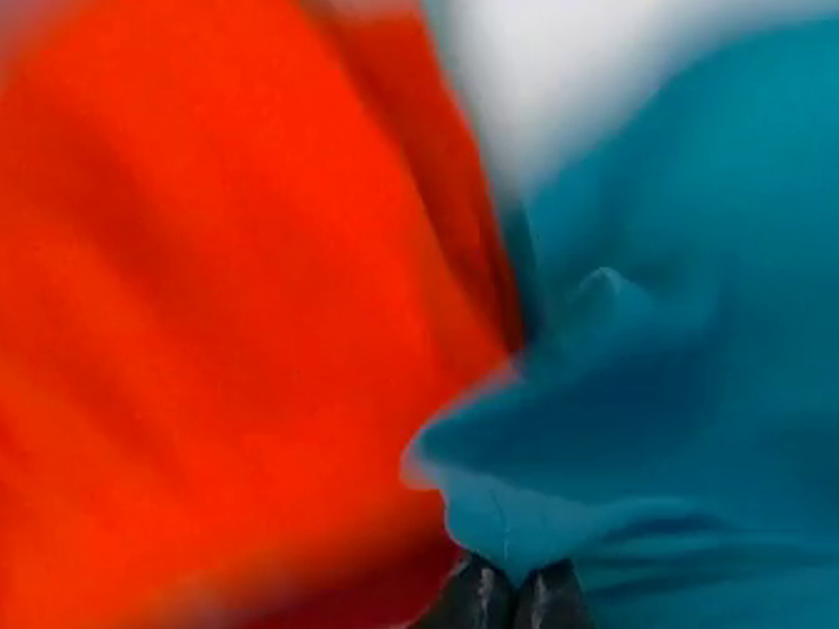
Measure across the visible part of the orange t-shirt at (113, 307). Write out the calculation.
Real span ≈ 17.8 cm
Edge pixels: (9, 53), (237, 610)
Apparent span = √((237 − 9)² + (610 − 53)²) = 602 px
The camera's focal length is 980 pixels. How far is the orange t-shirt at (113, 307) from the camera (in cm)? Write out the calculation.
Depth = focal length × real span ÷ apparent span = 980 × 17.8 ÷ 602 = 29.0 cm
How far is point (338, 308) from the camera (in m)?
0.27
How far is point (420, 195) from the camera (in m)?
0.28
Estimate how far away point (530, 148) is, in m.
0.35
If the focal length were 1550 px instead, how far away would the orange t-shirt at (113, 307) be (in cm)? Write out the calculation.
Depth = focal length × real span ÷ apparent span = 1550 × 17.8 ÷ 602 = 45.8 cm
